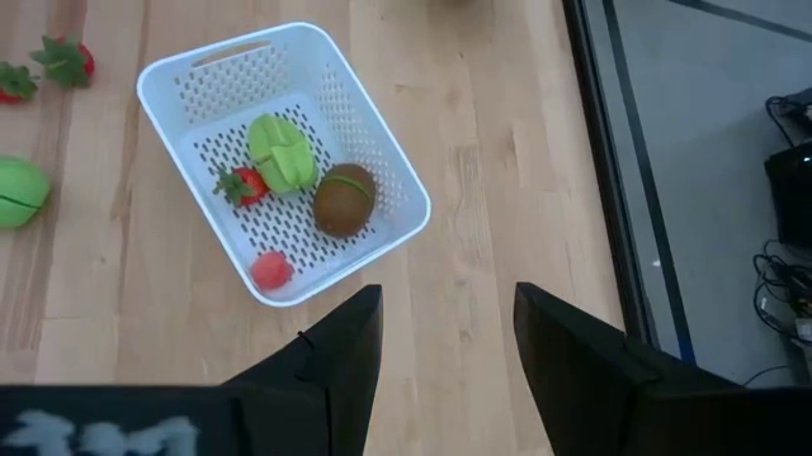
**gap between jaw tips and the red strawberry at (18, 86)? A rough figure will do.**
roughly 15 in

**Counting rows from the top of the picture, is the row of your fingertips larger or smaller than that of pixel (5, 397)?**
smaller

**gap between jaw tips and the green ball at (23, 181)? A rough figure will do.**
roughly 13 in

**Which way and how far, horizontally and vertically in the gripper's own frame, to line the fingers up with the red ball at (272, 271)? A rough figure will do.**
5 in left, then 4 in down

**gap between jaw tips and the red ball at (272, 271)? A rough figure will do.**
roughly 10 in

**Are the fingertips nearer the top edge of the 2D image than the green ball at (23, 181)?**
no

